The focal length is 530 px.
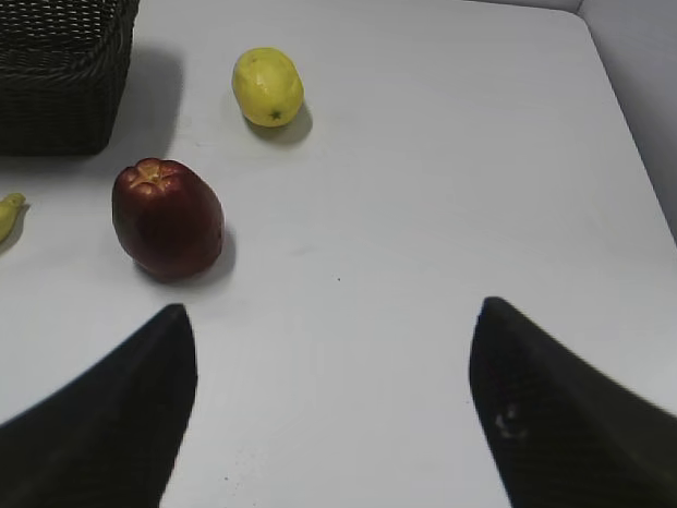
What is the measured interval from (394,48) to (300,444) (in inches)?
17.49

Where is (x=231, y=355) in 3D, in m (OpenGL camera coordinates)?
(-0.075, -0.071, -0.378)

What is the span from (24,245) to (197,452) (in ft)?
0.754

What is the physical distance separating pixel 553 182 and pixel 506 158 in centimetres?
4.7

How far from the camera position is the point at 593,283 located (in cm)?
40.6

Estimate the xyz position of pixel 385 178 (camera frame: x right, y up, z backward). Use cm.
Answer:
(4.2, 6.8, -47.6)

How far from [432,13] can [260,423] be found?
20.62 inches

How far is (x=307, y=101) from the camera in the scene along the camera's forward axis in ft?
1.769

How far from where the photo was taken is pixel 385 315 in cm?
39.3

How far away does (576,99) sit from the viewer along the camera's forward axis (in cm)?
54.4

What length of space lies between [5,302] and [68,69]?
0.593 ft

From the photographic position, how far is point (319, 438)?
344 mm

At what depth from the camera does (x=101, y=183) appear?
0.472 meters

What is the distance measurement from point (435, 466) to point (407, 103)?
35.0 centimetres

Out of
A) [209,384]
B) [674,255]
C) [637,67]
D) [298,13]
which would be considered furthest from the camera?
[298,13]

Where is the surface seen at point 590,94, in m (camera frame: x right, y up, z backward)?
(0.260, 0.165, -0.550)

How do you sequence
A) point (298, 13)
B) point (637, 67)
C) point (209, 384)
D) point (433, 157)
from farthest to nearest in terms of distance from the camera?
1. point (298, 13)
2. point (637, 67)
3. point (433, 157)
4. point (209, 384)

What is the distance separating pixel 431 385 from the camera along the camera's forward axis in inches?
14.25

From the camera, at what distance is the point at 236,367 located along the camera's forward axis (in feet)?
1.224

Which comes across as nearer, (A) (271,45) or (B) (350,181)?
(B) (350,181)

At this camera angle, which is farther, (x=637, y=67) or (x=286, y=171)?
(x=637, y=67)

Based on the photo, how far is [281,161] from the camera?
48.7cm
